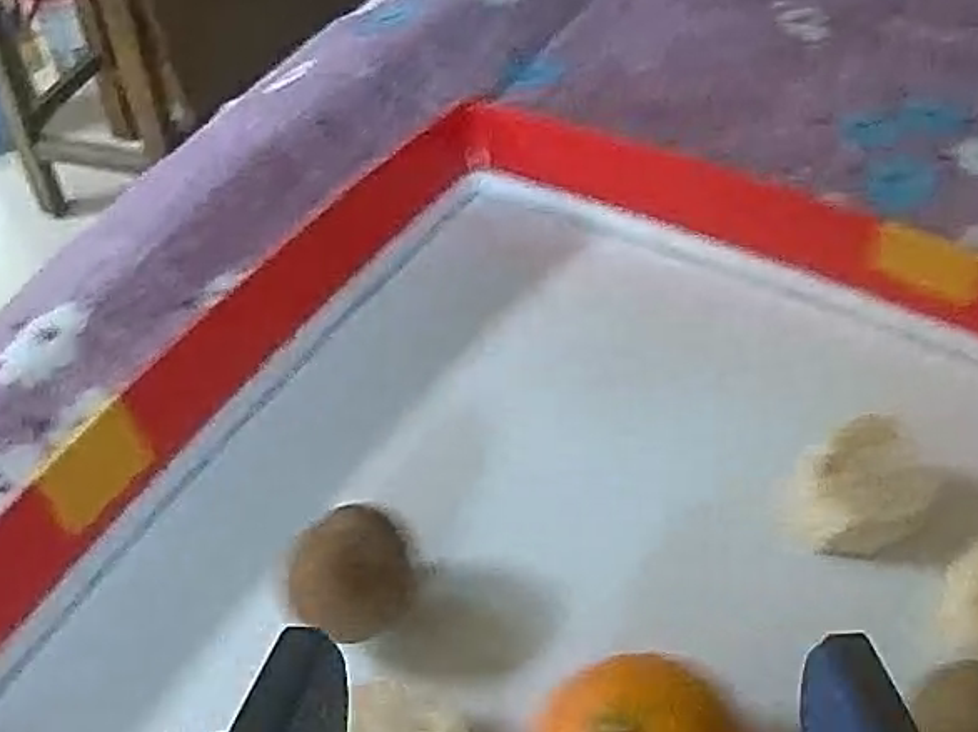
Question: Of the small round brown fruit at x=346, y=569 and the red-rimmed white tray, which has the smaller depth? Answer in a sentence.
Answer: The small round brown fruit sits closer.

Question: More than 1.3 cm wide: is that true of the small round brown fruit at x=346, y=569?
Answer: Yes

